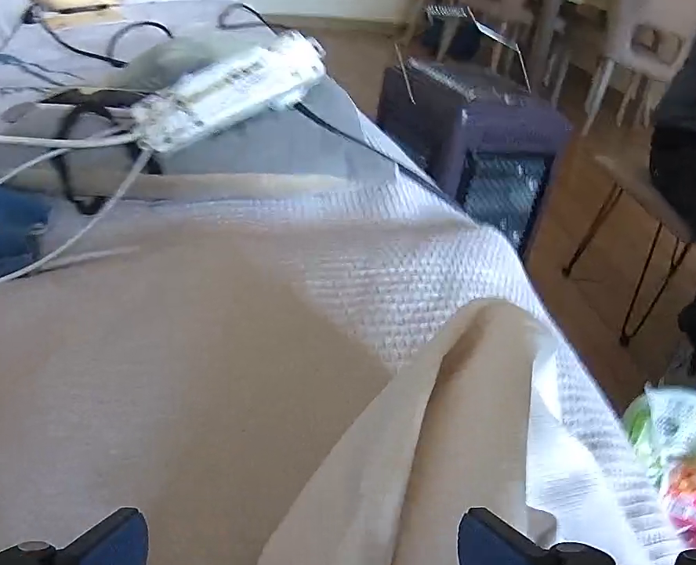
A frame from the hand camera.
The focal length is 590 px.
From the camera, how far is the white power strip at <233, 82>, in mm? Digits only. 491
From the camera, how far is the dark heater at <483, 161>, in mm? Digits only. 892
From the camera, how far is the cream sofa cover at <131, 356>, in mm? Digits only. 350
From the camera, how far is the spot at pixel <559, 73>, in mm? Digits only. 2556
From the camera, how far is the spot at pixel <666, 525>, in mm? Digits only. 320
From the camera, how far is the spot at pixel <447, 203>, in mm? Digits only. 599
